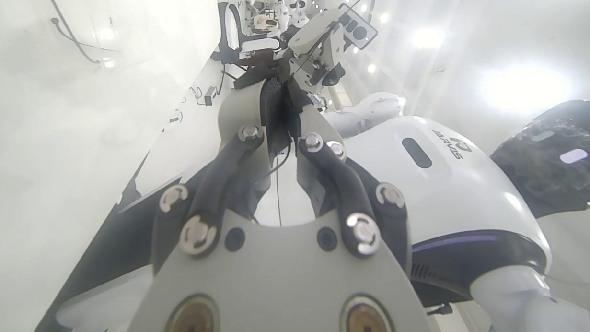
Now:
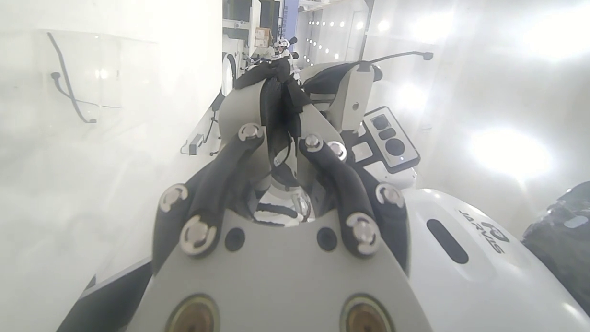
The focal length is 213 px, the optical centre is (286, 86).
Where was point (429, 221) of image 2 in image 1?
[404, 140]
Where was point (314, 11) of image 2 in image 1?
out of view
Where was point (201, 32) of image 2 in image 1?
out of view
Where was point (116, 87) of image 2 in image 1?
[112, 32]
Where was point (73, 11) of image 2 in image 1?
out of view
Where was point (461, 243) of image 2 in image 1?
[427, 154]
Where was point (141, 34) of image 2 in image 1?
out of view
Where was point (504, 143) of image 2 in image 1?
[518, 81]
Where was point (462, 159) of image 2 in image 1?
[472, 98]
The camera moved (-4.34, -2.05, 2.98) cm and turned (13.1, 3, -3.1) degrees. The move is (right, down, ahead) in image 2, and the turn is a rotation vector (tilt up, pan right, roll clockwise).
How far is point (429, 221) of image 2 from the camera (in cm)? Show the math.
In image 1: (404, 140)
Lens distortion: small
Corrected for the turn = (404, 140) rotated by (-13.1, -3, 3.1) degrees = (395, 200)
Shift in x = 395 - 429 = -34 px
Pixels from centre = 395 - 286 = 109 px
Depth = (focal length · move right - pixels from centre · move ahead) / shift = (213 · (-4.34) - 109 · 2.98) / (-34) = (-924.42 - 324.82) / (-34) = -1249.24 / (-34) = 36.7 cm
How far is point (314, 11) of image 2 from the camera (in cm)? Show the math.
In image 1: out of view, so can't triangulate
Depth by eye ≈ 719.8 cm
